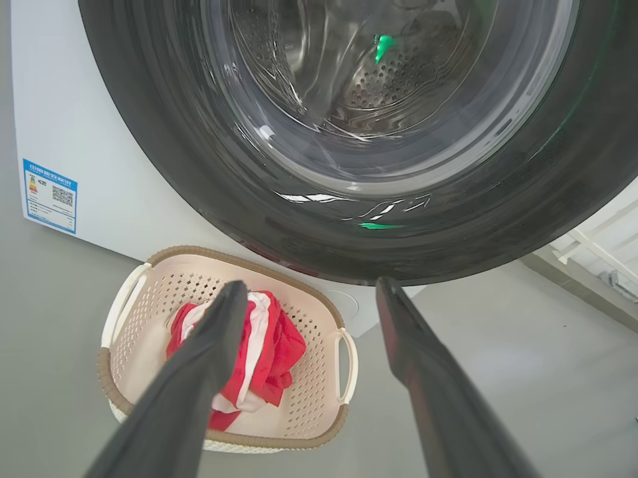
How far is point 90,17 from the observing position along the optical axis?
279 millimetres

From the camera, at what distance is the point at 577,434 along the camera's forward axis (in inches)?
34.75

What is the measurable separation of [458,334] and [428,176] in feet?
2.25

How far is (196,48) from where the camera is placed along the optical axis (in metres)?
0.31

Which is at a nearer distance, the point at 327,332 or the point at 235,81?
the point at 235,81

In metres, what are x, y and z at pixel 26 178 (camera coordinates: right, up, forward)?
(-0.388, 0.081, 0.429)

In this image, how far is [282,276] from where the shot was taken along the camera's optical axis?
50.4 cm

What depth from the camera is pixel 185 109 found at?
1.075 feet

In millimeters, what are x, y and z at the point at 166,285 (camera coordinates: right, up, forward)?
(-217, -67, 463)

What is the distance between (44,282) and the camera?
457 mm

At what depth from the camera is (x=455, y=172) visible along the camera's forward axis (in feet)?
1.19

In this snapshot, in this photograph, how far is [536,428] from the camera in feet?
2.65

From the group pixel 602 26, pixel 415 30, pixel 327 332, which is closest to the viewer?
pixel 602 26

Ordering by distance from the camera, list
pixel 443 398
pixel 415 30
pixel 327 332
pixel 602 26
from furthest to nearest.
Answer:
pixel 327 332 > pixel 415 30 > pixel 602 26 > pixel 443 398

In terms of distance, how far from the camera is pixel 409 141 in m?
0.39

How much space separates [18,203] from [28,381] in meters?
0.29

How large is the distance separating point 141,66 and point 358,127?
233 mm

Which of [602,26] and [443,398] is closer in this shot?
[443,398]

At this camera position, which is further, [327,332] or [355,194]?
[327,332]

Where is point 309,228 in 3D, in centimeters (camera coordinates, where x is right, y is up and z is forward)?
(-1.0, 1.1, 39.2)

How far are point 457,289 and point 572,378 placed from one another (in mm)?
542

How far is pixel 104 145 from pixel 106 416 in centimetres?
33.5

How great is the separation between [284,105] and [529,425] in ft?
3.19
